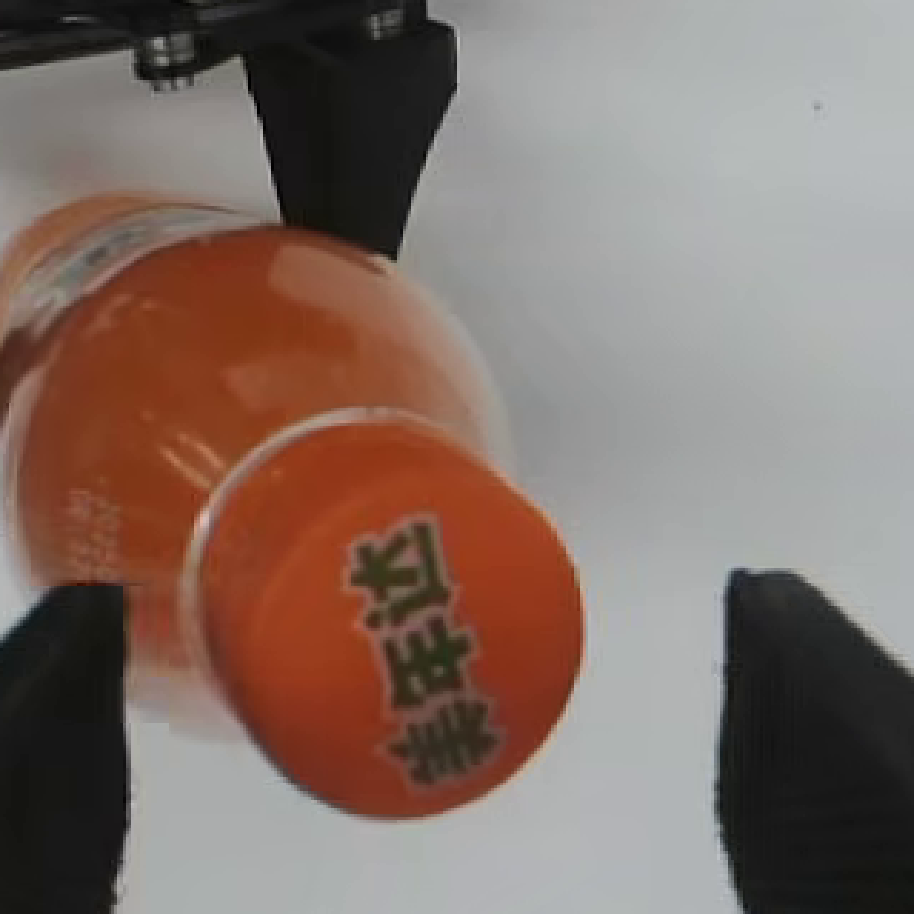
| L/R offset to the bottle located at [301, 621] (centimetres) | left 1.0 |
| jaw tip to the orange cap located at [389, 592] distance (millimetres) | 18 |
